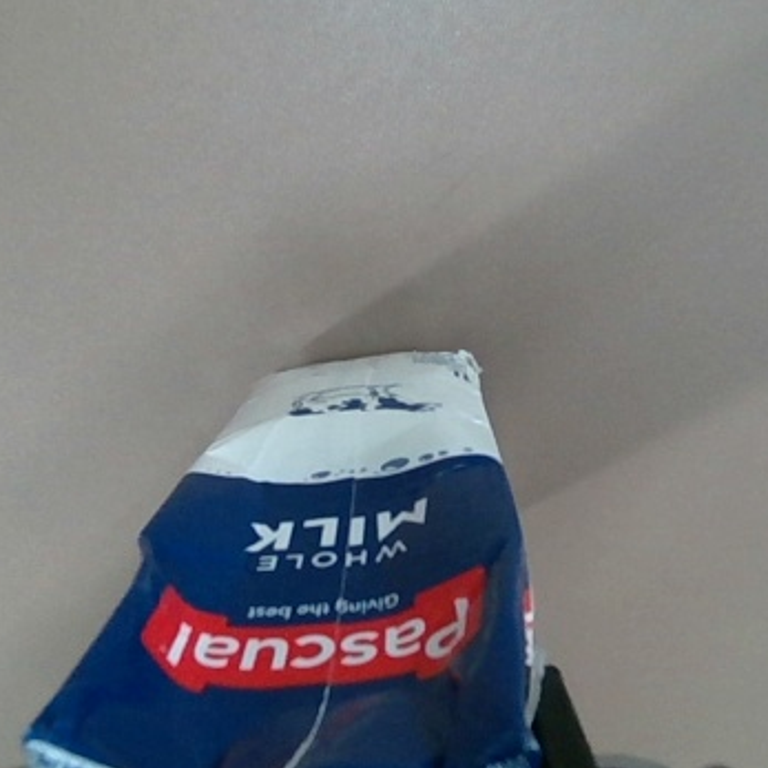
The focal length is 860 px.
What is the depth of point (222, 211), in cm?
29.0
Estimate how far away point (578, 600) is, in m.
0.328
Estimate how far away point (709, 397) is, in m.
0.305
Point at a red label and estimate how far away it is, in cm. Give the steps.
Pixel: (200, 649)
Endpoints: (145, 643), (480, 621)
Size in the image = sqrt((480 - 145)^2 + (643 - 621)^2) = 336 px
Real size: about 5.1 cm
Depth = focal length * real size / size in the image = 860 * 5.1 / 336 = 13.1 cm
